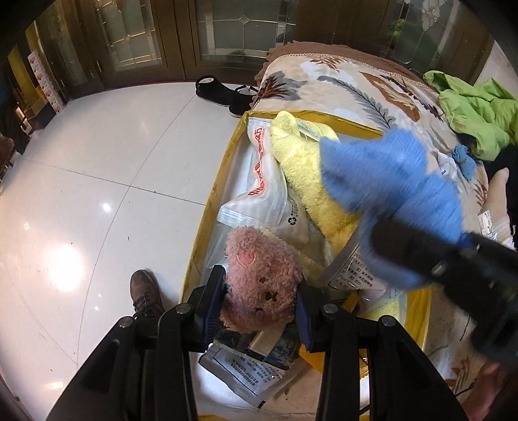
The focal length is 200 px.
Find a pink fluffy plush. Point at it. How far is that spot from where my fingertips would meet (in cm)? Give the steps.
Where the fingertips would meet: at (256, 270), depth ≈ 13.1 cm
Pink fluffy plush: at (263, 277), depth ≈ 9.4 cm
Ahead = object depth − fingertip depth = 9.4 − 13.1 = -3.7 cm
Right of the fingertips ≈ 0.3 cm
Down from the fingertips ≈ -0.6 cm
Distance = √(ahead² + right² + down²) = √((-3.7)² + 0.3² + (-0.6)²) = 3.8 cm
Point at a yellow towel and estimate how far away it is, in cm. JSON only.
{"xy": [297, 154], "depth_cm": 13.8}
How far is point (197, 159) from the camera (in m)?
0.72
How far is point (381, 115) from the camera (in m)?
0.25
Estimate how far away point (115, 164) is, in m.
0.70
